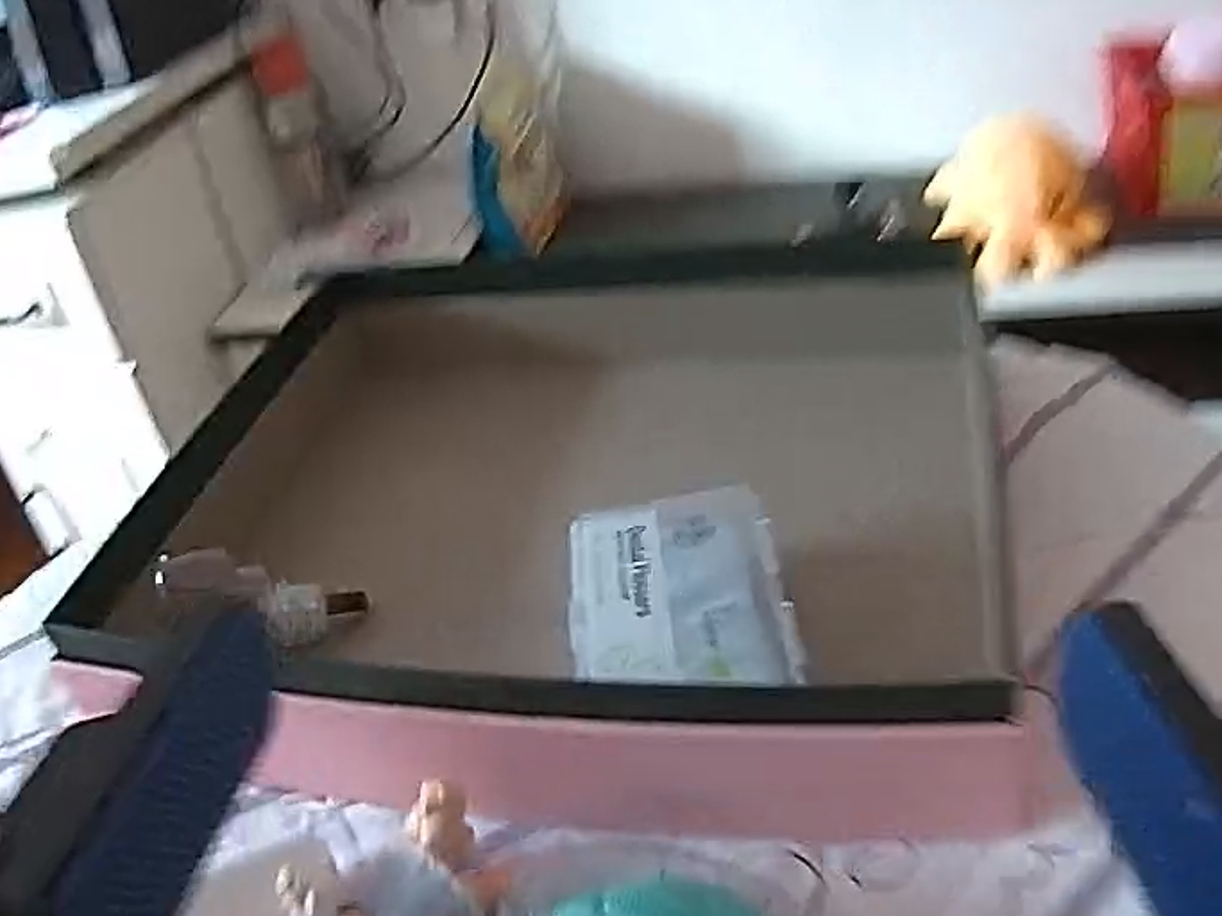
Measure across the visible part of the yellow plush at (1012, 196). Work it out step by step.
Physical size: about 18.3 cm
Endpoints: (964, 138), (1072, 267)
Size in pixels = sqrt((1072 - 964)^2 + (267 - 138)^2) = 168 px
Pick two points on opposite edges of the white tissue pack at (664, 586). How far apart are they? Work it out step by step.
Physical size: about 6.3 cm
Endpoints: (568, 586), (784, 586)
Size in pixels = 784 - 568 = 216 px
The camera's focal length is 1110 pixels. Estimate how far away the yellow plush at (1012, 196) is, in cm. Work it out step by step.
Distance from the camera = focal length * physical size / size in pixels = 1110 * 18.3 / 168 = 120.9 cm
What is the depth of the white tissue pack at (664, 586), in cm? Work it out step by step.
Distance from the camera = focal length * physical size / size in pixels = 1110 * 6.3 / 216 = 32.4 cm
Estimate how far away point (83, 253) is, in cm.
106.9
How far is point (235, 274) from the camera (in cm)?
133.7
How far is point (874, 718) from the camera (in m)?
0.24
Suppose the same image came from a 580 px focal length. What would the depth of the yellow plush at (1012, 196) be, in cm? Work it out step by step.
Distance from the camera = focal length * physical size / size in pixels = 580 * 18.3 / 168 = 63.2 cm
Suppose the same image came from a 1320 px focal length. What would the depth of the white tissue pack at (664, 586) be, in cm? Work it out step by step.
Distance from the camera = focal length * physical size / size in pixels = 1320 * 6.3 / 216 = 38.5 cm
